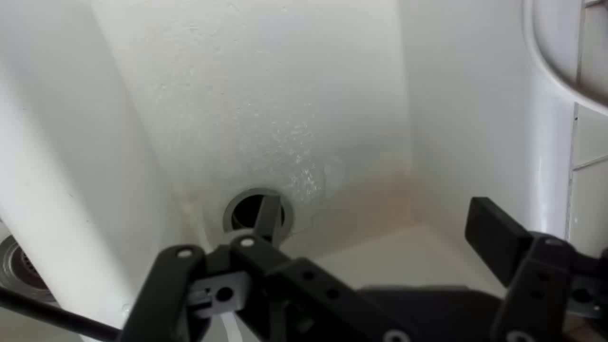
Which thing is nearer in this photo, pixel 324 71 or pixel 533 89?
pixel 533 89

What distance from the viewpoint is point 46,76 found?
258 millimetres

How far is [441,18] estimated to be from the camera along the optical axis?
0.423 metres

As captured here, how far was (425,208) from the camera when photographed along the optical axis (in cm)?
59.7

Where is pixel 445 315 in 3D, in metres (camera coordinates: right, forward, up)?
(0.035, 0.087, -0.035)

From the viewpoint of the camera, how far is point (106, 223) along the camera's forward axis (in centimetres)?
28.7

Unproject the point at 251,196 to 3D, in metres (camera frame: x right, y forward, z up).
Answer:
(-0.090, 0.570, -0.039)

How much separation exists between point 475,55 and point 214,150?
1.200 ft

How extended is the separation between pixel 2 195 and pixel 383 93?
0.475 metres

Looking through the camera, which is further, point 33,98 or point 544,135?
point 544,135

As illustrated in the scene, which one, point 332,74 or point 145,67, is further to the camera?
point 332,74

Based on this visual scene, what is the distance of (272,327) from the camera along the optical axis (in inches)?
3.89

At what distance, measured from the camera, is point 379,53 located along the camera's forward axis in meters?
0.525

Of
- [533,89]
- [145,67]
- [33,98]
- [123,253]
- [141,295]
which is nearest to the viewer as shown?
[141,295]

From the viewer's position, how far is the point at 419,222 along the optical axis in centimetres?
61.8

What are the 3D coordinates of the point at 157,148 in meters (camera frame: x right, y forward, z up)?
(-0.210, 0.494, 0.034)

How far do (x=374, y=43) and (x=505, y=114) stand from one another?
22.3 centimetres

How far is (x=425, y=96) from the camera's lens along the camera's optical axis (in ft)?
1.659

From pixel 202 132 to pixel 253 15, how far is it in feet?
0.578

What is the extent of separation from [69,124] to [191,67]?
9.02 inches

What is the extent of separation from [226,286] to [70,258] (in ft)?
0.722

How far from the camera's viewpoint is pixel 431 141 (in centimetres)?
52.4

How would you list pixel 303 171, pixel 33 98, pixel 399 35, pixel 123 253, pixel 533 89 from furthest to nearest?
pixel 303 171 > pixel 399 35 > pixel 533 89 > pixel 123 253 > pixel 33 98
